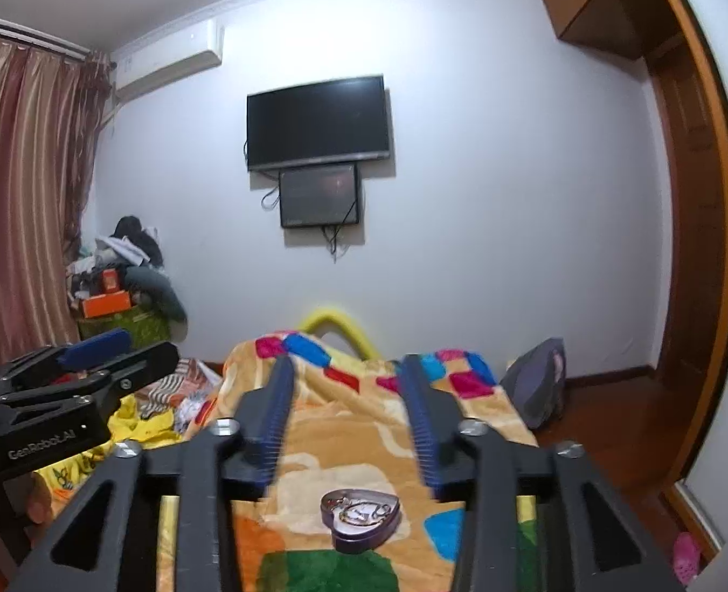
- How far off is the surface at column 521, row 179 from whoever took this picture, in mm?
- 1476 mm
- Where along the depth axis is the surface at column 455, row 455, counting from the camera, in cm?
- 7.6 cm
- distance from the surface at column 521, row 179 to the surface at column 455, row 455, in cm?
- 171.4 cm
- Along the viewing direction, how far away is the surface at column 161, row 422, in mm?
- 685 mm
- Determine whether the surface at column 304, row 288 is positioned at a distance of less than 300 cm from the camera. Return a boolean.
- true
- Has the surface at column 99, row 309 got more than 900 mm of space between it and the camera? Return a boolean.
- true
